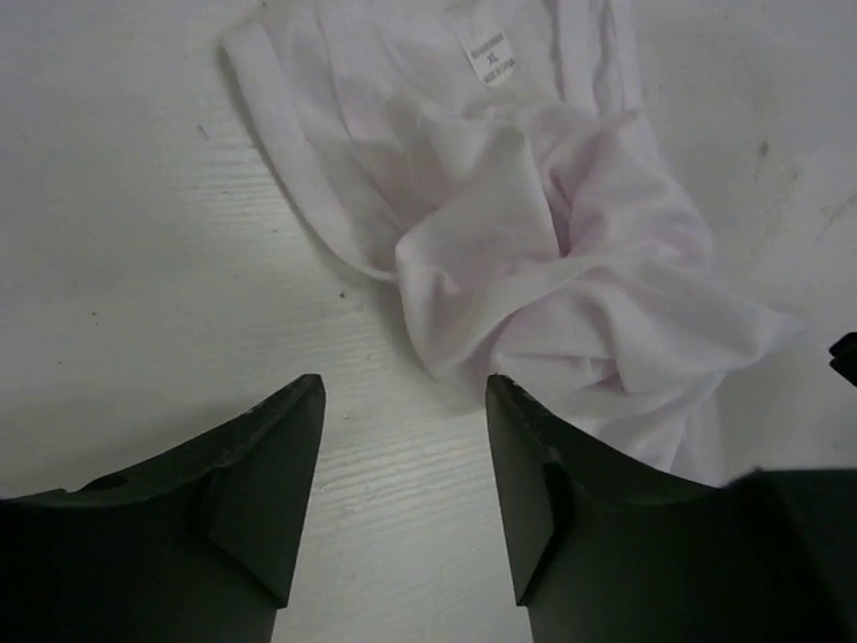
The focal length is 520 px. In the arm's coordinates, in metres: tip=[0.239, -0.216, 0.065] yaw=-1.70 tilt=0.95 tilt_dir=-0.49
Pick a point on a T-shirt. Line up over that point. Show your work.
T-shirt: at (563, 241)
Going straight down, the gripper lands at: (343, 370)
Offset right in the picture ≈ 0.075 m
Offset up in the picture ≈ 0.049 m
Picture right, in the arm's axes = (cos(yaw), sin(yaw)) = (cos(-1.70), sin(-1.70)) = (-0.129, -0.992)
Picture up, in the arm's axes = (-sin(yaw), cos(yaw)) = (0.992, -0.129)
Move = offset right * picture right + offset up * picture up = 0.075 * (-0.129, -0.992) + 0.049 * (0.992, -0.129) = (0.039, -0.081) m
New position = tip + move = (0.239, -0.216) + (0.039, -0.081) = (0.278, -0.297) m
Length of the move = sqrt(0.039^2 + (-0.081)^2) = 0.090 m
Lined up already (within 0.02 m)? 0.090 >= 0.02, so no
